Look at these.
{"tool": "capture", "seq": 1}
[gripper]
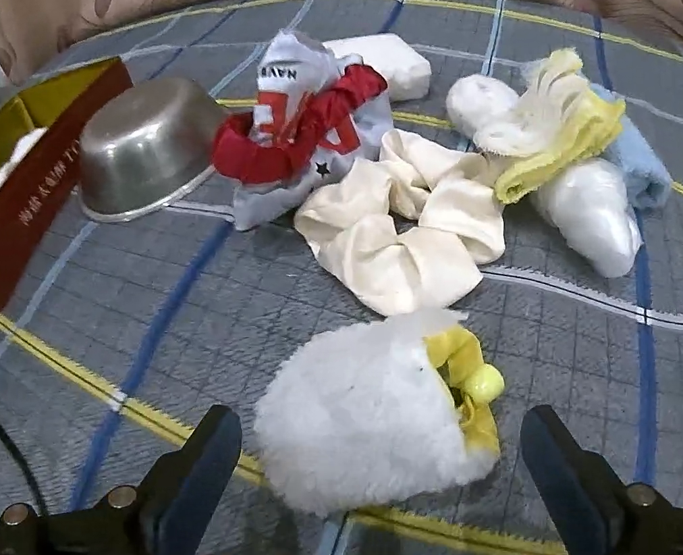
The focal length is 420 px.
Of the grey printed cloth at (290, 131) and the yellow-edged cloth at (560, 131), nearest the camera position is the yellow-edged cloth.
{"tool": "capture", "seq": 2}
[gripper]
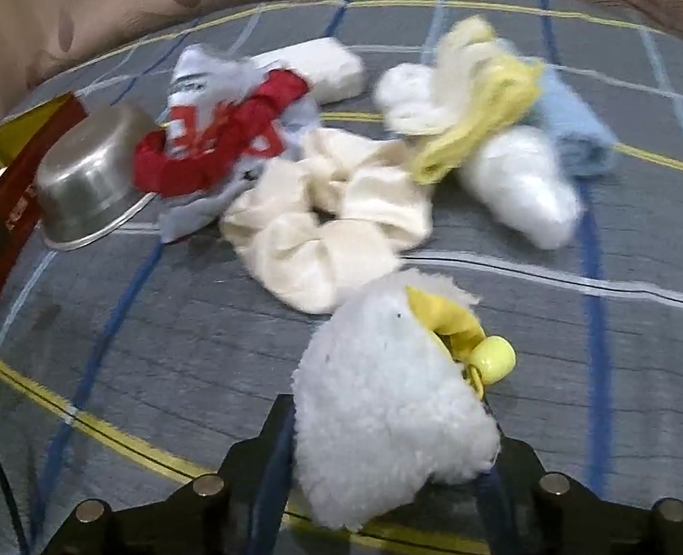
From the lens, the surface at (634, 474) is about 102 mm away.
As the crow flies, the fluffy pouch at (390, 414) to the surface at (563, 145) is 158 mm.
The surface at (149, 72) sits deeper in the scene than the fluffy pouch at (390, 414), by 317 mm.
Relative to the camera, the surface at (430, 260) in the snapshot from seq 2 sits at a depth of 171 mm.
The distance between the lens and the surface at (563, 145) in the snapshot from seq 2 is 169 mm.
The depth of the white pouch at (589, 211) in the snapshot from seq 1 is 149 mm.
